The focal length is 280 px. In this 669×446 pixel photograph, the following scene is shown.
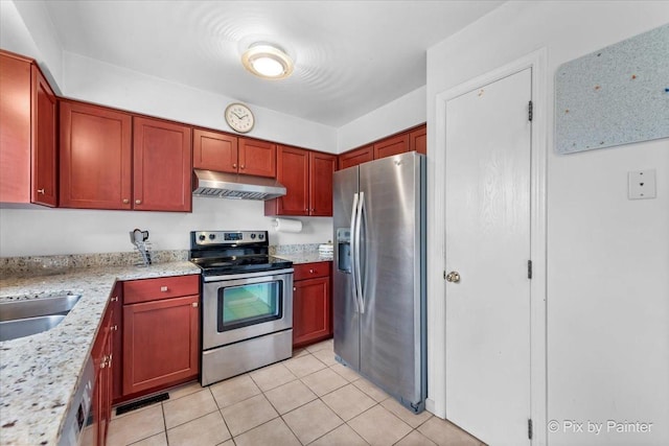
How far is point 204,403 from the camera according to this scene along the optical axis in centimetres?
198

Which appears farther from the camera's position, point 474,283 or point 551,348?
point 474,283

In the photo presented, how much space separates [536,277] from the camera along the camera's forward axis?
1399mm

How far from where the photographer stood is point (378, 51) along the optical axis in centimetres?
200

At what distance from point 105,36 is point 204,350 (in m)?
2.31

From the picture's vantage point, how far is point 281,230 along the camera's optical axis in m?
3.22

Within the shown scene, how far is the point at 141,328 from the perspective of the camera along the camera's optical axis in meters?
1.97

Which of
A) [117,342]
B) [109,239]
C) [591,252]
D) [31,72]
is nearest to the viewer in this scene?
[591,252]

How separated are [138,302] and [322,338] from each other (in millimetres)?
1766

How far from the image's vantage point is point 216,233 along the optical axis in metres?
2.81

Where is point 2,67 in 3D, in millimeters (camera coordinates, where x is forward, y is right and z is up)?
(1457, -1736, 814)

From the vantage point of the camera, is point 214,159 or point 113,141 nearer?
point 113,141

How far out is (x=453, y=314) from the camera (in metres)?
1.77

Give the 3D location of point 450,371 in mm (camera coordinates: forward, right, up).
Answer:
(1779, 738, -948)

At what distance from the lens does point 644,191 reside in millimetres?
1104

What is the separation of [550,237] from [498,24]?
4.01 feet

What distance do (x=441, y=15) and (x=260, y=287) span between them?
237 centimetres

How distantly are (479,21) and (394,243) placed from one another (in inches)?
57.1

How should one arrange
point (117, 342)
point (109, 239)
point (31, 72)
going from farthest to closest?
point (109, 239)
point (117, 342)
point (31, 72)

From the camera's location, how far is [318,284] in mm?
2904

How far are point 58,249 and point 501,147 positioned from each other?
3198 mm

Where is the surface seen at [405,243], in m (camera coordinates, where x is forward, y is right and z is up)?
(1.90, 0.48, -0.14)

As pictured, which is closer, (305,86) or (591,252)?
(591,252)
